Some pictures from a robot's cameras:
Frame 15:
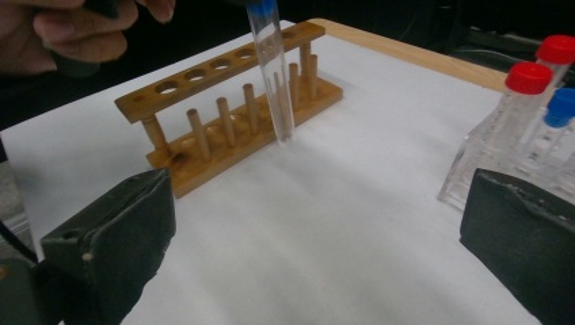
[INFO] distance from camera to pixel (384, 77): 417 mm
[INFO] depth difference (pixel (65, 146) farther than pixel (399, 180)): 73 mm
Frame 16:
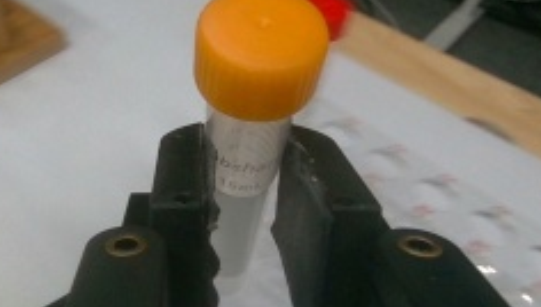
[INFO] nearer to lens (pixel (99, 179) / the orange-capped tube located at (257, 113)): the orange-capped tube located at (257, 113)
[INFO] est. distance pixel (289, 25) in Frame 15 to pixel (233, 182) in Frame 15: 419 mm
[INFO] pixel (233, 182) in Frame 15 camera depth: 296 mm
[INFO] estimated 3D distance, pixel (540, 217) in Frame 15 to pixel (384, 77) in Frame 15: 386 mm
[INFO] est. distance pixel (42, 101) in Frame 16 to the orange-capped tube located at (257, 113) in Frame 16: 283 mm
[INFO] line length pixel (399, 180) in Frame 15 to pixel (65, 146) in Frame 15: 385 mm
